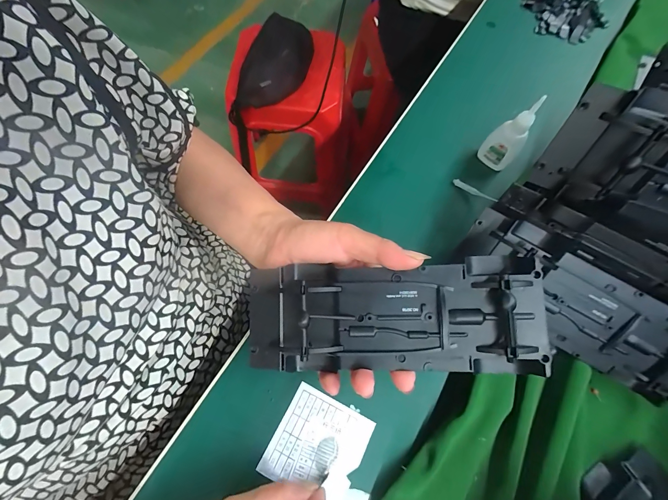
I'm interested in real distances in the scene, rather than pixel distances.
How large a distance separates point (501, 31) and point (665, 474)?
20.04 inches

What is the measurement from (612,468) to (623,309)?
0.411ft

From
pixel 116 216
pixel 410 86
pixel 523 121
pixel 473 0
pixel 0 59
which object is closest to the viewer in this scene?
pixel 0 59

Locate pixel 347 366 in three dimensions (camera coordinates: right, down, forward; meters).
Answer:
(0.009, 0.079, 0.207)

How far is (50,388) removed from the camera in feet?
0.578

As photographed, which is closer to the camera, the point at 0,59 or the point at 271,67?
the point at 0,59

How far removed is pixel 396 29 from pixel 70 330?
0.869 m

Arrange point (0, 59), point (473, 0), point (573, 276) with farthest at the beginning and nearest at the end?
point (473, 0) → point (573, 276) → point (0, 59)

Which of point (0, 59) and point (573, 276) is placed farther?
point (573, 276)

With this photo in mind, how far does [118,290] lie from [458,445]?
0.267 m

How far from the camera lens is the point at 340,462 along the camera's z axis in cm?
23.5

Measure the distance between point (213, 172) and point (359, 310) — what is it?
0.186 metres

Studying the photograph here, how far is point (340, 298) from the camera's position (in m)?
0.214

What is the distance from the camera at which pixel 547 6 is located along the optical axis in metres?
0.425

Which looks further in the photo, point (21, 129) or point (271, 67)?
point (271, 67)

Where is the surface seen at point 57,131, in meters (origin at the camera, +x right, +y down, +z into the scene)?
(-0.160, -0.069, 0.177)

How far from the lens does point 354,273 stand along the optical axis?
0.213m

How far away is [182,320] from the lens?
0.911ft

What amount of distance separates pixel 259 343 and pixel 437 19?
0.762m

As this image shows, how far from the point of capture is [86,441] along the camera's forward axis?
0.729ft

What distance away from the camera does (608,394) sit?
0.260 metres

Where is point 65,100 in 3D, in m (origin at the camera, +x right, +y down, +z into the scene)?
(-0.151, -0.084, 0.173)

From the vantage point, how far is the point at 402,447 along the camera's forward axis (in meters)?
0.238
